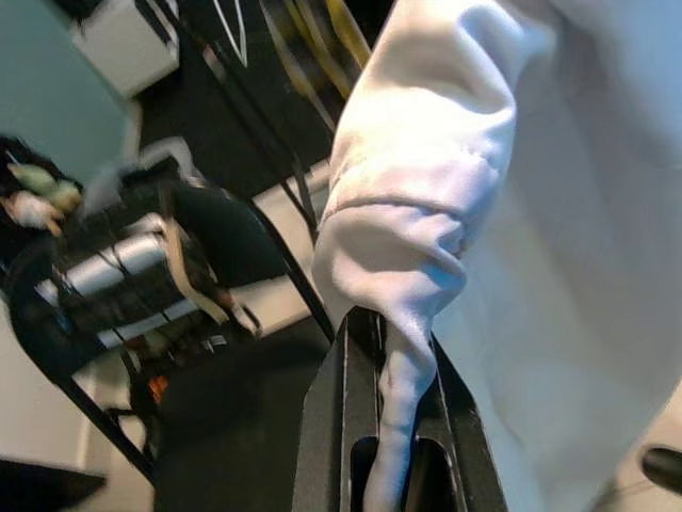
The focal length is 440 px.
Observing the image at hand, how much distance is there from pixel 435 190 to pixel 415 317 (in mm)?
23

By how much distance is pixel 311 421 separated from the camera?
0.222 ft

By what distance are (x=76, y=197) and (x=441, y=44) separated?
1173 millimetres

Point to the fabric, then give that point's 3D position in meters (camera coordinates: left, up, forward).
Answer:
(401,372), at (-0.009, -0.019, 0.069)

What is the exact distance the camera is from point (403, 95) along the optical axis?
0.10 meters

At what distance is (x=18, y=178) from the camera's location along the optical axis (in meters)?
0.98

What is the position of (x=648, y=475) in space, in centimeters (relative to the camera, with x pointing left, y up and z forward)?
(-52.5, -38.3, 73.8)

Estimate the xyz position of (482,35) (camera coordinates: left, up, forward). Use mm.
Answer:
(-31, 49, 97)

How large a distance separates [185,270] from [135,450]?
0.40m

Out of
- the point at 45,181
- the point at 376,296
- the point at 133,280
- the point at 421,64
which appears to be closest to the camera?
the point at 376,296

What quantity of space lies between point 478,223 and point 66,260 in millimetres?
596

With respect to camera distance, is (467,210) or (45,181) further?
(45,181)

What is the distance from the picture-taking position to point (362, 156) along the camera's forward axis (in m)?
0.10

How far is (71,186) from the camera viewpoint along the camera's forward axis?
3.492 ft

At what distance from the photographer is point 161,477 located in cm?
69.2

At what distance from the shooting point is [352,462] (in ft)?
0.20

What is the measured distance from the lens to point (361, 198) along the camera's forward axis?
0.08 meters

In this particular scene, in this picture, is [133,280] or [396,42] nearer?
[396,42]
